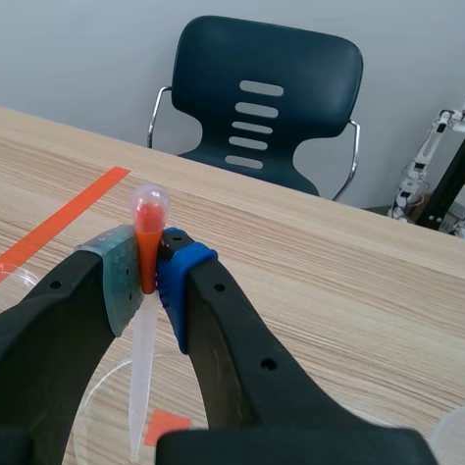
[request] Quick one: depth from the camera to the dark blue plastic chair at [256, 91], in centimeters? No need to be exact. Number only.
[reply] 96
